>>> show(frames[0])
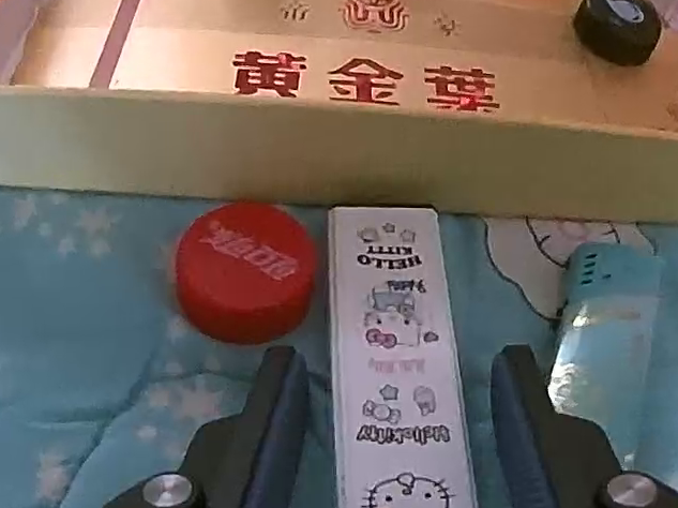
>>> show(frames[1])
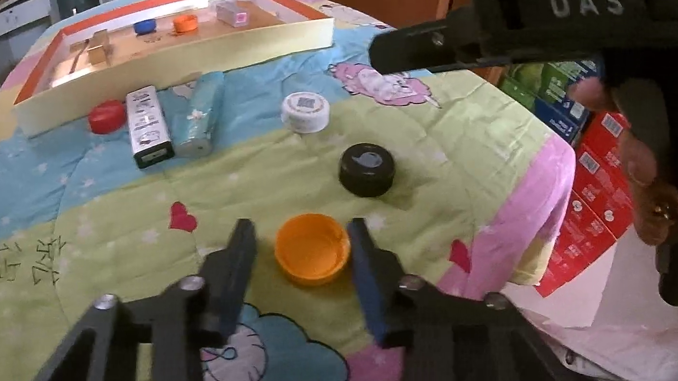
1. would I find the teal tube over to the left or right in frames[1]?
left
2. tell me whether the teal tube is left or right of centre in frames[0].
right
